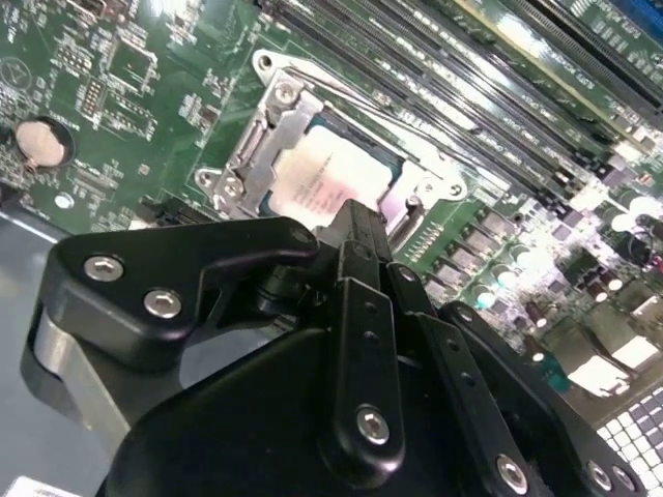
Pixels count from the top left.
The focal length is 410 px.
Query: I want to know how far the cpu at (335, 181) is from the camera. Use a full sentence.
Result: The photo places the cpu at (335, 181) at a depth of 17.2 cm.
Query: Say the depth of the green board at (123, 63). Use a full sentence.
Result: From the viewpoint of this photo, the green board at (123, 63) is 16.2 cm away.
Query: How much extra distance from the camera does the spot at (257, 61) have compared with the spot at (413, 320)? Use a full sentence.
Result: The spot at (257, 61) sits deeper in the scene than the spot at (413, 320), by 5.6 cm.
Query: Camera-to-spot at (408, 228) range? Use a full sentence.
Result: Relative to the camera, the spot at (408, 228) sits at a depth of 18.2 cm.
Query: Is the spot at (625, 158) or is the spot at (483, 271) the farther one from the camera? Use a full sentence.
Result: Out of the spot at (625, 158) and the spot at (483, 271), the one further from the camera is the spot at (483, 271).
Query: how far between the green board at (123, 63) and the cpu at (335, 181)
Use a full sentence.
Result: The real-world distance between the green board at (123, 63) and the cpu at (335, 181) is approximately 9.7 cm.
